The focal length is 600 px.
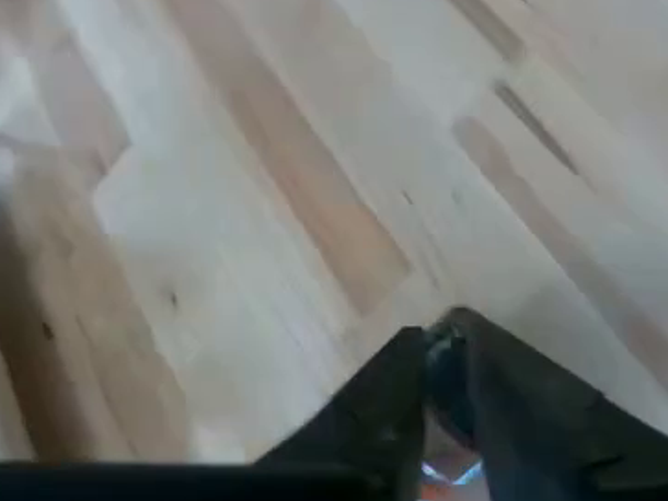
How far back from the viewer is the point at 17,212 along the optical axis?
1.286 ft

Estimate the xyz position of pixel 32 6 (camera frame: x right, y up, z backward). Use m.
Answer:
(-0.197, 0.161, -0.411)

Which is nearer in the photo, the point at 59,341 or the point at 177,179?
the point at 177,179

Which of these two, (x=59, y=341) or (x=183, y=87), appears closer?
(x=183, y=87)

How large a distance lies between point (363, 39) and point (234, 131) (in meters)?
0.079

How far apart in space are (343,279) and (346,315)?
15 millimetres

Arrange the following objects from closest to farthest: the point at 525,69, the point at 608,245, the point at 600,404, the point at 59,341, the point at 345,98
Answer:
the point at 600,404 < the point at 608,245 < the point at 525,69 < the point at 345,98 < the point at 59,341

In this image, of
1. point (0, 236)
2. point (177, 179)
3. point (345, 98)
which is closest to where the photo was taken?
point (345, 98)

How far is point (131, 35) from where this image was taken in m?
0.350

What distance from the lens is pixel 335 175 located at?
0.850 ft

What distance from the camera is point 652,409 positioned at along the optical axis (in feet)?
0.591

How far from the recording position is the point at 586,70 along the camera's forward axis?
203 millimetres

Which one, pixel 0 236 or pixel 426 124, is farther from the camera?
pixel 0 236

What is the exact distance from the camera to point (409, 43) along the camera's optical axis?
0.246 metres

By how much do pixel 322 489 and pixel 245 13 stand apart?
0.300 meters

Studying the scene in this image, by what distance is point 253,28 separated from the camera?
29.7cm

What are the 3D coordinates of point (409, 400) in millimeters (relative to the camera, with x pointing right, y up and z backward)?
(9, -19, -74)

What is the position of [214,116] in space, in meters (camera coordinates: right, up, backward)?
(-0.059, 0.067, -0.304)

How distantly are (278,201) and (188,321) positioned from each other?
0.076 metres

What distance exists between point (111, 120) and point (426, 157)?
202mm

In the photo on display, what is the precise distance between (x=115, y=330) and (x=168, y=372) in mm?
46

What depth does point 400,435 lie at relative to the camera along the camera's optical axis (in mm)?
65

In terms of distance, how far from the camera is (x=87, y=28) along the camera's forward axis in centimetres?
37.4
